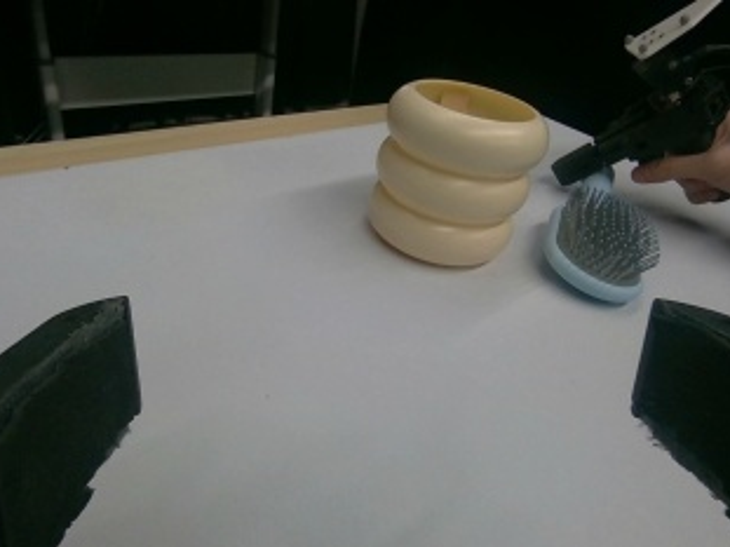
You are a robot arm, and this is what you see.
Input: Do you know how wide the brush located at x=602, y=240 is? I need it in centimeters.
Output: 7.1 centimeters
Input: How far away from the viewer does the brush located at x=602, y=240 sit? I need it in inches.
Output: 13.2 inches
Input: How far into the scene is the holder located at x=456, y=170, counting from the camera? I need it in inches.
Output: 11.7 inches
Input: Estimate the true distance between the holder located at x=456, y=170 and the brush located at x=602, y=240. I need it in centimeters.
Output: 11.8 centimeters
